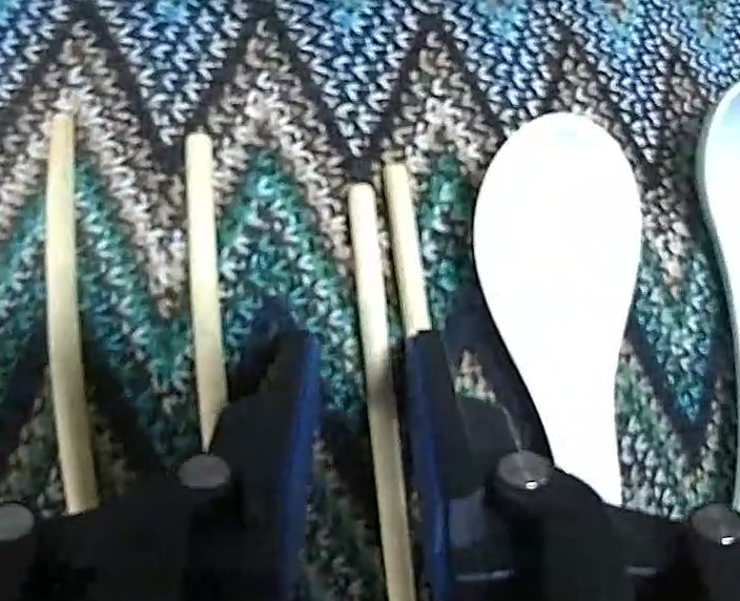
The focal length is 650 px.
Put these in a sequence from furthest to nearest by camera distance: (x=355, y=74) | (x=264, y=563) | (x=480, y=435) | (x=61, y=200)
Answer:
(x=355, y=74) → (x=61, y=200) → (x=480, y=435) → (x=264, y=563)

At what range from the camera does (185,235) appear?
5.04 inches

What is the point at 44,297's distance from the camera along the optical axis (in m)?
0.118

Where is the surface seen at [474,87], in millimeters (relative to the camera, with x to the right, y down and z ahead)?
(26, -51, 150)

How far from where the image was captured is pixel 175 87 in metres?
0.130

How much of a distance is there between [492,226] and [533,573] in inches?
3.20

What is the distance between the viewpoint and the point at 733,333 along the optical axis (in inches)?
6.47

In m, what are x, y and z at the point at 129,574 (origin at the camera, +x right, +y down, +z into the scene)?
(-0.027, 0.032, 0.065)

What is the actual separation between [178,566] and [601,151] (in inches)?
4.74

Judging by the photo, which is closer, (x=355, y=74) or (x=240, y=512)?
(x=240, y=512)

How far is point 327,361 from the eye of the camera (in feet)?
0.436

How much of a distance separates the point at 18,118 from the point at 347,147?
73 mm

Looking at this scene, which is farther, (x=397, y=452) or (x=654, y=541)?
(x=397, y=452)

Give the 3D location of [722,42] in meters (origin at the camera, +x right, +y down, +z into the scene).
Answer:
(0.119, -0.081, 0.179)

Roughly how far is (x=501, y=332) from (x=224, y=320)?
0.192 ft

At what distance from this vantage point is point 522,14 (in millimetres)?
157

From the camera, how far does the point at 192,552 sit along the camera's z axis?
71 mm

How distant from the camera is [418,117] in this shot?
0.145 metres

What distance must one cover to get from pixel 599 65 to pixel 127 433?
5.90 inches

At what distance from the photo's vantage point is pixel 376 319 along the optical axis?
0.438 feet

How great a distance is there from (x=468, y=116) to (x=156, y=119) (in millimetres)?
73

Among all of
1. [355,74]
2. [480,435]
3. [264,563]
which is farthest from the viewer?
[355,74]

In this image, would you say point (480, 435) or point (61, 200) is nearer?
point (480, 435)
